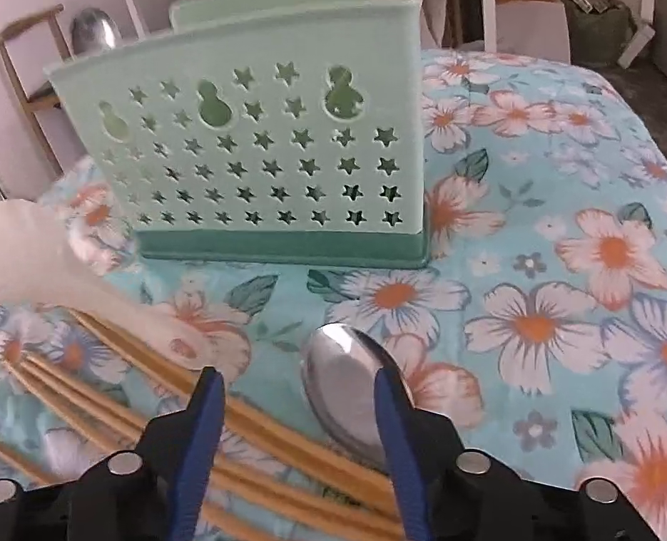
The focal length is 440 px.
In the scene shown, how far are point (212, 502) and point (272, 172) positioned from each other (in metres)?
0.15

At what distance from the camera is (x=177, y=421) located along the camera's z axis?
0.09m

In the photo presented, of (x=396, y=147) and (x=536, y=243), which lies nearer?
(x=396, y=147)

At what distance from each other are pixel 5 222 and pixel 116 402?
122 millimetres

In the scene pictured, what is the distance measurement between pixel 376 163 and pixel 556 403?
4.99 inches

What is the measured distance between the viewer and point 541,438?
146mm

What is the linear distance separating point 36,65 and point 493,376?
186.9 cm

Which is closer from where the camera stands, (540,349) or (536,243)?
(540,349)

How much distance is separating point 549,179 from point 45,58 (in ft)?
6.07

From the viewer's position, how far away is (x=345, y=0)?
0.579 ft

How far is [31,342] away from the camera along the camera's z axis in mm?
214

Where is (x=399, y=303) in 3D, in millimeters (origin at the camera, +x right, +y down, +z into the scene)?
(32, 16, 207)

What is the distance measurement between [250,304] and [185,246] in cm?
6.4

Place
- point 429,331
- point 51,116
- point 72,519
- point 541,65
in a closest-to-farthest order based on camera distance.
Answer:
point 72,519
point 429,331
point 541,65
point 51,116

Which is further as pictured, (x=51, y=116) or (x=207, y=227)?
(x=51, y=116)

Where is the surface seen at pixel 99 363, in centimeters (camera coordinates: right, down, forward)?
(-12.0, 4.8, 20.0)

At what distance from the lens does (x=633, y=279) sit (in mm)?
184

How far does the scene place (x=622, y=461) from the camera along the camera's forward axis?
0.428 feet

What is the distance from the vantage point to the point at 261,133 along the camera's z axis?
18.4 cm

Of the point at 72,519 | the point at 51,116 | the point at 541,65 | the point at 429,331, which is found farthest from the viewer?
the point at 51,116

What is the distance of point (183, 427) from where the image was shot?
8.4 cm

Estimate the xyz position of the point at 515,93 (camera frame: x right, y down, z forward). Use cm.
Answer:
(15.0, -14.4, 31.6)

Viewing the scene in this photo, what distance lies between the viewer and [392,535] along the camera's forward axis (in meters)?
0.13
